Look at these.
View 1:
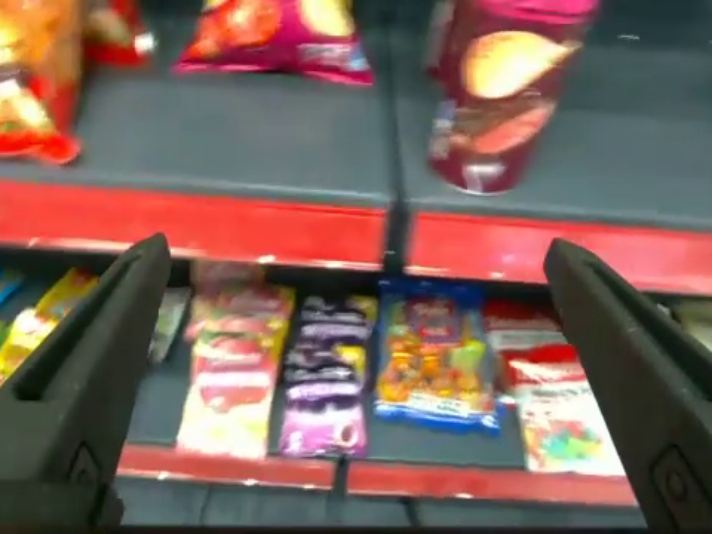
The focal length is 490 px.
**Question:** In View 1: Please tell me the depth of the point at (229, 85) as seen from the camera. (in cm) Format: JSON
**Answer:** {"answer_cm": 40.3}

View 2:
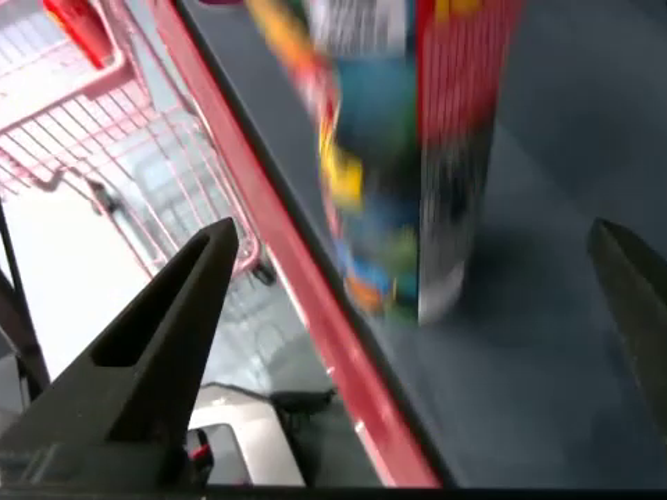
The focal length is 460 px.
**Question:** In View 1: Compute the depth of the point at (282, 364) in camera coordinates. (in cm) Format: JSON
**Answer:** {"answer_cm": 68.2}

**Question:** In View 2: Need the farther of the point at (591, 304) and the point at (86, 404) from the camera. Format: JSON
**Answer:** {"answer": "point at (591, 304)"}

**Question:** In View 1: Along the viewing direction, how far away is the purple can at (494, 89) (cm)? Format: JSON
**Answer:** {"answer_cm": 27.8}

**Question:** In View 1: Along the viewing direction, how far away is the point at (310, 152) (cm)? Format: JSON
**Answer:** {"answer_cm": 33.1}

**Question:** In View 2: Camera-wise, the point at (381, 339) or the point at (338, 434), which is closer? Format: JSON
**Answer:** {"answer": "point at (381, 339)"}

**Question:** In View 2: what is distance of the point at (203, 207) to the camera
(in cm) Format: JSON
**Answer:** {"answer_cm": 145.2}

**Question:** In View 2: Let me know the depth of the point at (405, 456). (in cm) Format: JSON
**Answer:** {"answer_cm": 21.3}

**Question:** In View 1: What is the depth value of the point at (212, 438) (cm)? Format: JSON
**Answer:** {"answer_cm": 60.1}

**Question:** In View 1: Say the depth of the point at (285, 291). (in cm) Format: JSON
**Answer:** {"answer_cm": 76.3}

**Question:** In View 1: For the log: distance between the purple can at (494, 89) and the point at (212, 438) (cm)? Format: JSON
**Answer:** {"answer_cm": 52.3}

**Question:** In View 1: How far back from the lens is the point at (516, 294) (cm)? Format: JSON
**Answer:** {"answer_cm": 81.3}

